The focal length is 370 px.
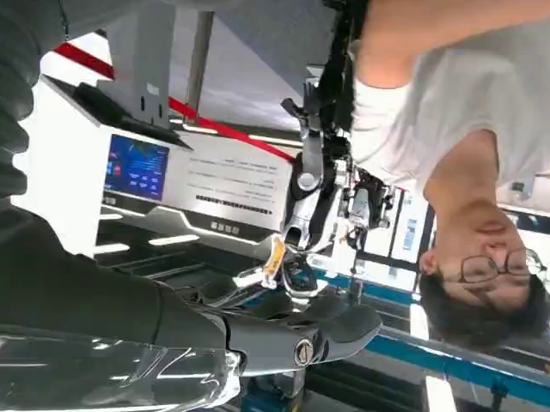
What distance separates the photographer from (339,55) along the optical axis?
1.977m

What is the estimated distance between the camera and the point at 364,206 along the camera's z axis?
3963 mm

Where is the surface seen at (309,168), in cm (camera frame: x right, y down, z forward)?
(16.4, -17.6, 176.0)

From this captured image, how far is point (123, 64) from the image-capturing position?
126.5 centimetres

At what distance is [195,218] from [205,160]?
119.0cm

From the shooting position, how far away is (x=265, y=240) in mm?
7157

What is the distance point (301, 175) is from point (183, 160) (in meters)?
5.998

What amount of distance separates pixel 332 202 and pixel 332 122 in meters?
0.414

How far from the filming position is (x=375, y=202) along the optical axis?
3.970 meters

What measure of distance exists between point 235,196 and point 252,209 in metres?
0.397

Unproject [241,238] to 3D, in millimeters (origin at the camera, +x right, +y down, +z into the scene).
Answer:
(-643, 629, 7257)

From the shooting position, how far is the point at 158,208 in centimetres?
760.9

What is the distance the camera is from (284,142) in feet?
23.432

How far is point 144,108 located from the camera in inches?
51.52

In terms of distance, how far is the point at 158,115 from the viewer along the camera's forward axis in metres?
1.368

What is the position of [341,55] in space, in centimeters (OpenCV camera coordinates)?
(35.5, -80.4, 197.7)
